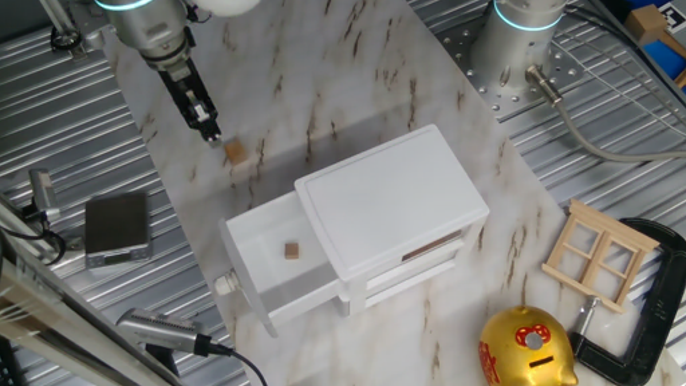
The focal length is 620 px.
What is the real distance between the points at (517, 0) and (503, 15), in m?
0.05
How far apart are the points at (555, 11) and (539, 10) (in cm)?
3.4
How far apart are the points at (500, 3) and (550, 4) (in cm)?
8.9
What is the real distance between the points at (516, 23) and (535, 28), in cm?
3.4
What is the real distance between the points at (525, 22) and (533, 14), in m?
0.02
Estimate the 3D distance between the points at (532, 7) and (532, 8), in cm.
0.3
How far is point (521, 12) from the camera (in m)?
1.05
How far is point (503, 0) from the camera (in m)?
1.06
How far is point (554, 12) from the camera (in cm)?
105.1
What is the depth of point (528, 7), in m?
1.03
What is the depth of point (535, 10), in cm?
103.5
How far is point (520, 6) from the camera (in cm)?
103.9
